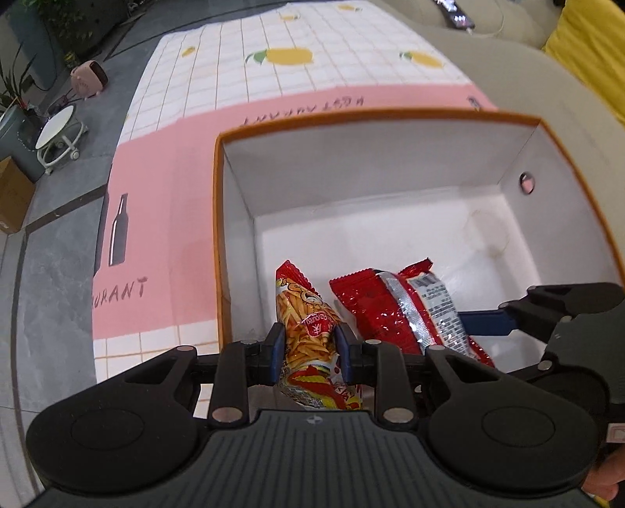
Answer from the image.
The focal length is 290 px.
farther from camera: the point at (285, 326) or the orange-rimmed white box seen at (391, 156)?
the orange-rimmed white box seen at (391, 156)

How much further from the lens than the point at (476, 315) is the point at (157, 62), in mm?
285 millimetres

From the camera, how far is the point at (419, 240), in mm?
269 millimetres

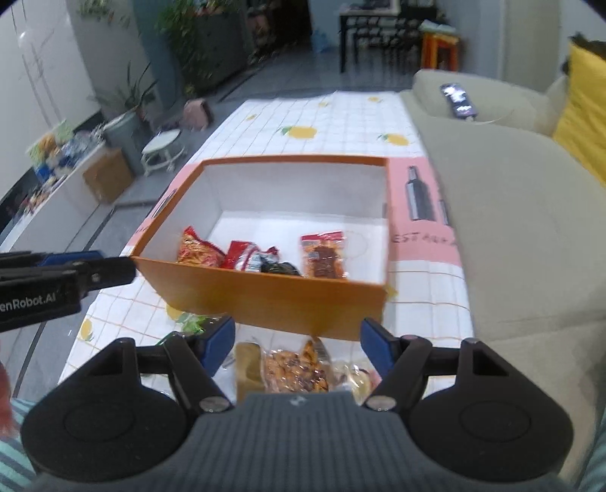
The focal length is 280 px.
farther from camera: the bench seen at (341, 125) or the tan packet seen at (248, 363)?
the bench

How much further from the lens than the point at (402, 388) is the point at (392, 44), in mm?
2837 millimetres

From the camera, how far is the point at (326, 65), in mm?
3015 millimetres

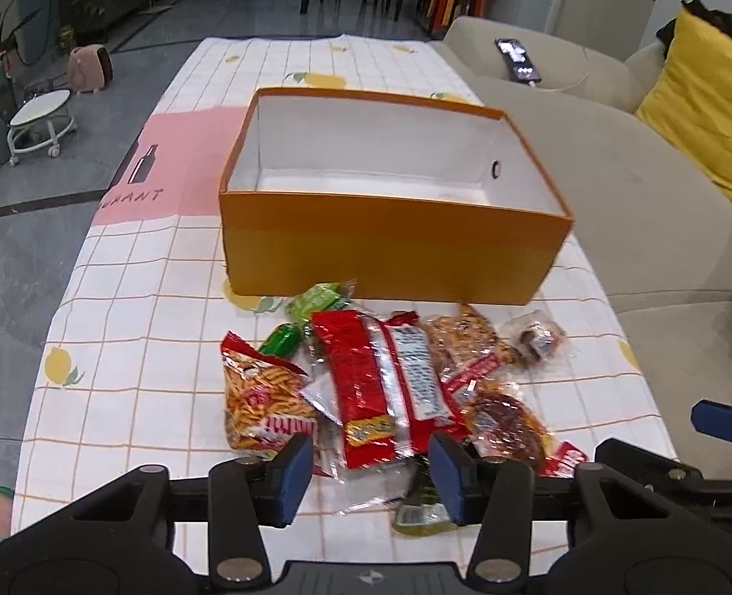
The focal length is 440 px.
farther from camera: the white stool seen at (40, 123) or the big red bag seen at (381, 384)?
the white stool

How much further from the lens than the point at (284, 149) is the beige sofa seen at (633, 190), in mm?
141 millimetres

From the camera, how far is the chip bag seen at (263, 404), in mm?
274 millimetres

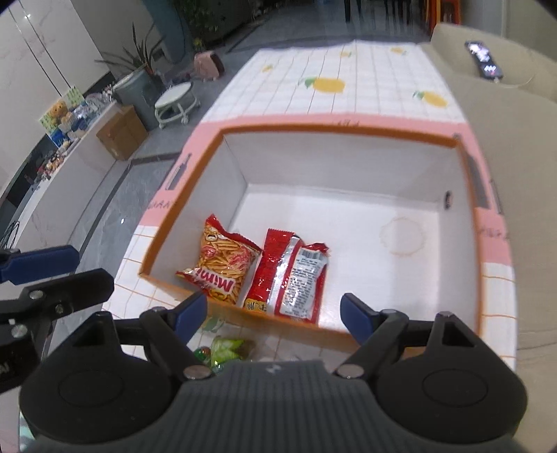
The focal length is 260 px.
farther from camera: the point at (242, 43) or the point at (209, 351)?
the point at (242, 43)

How much further from the lens than the point at (381, 303) is the point at (314, 57), in mm?
387 millimetres

From the camera, how far is the box seen at (334, 130), in mm?
271 millimetres

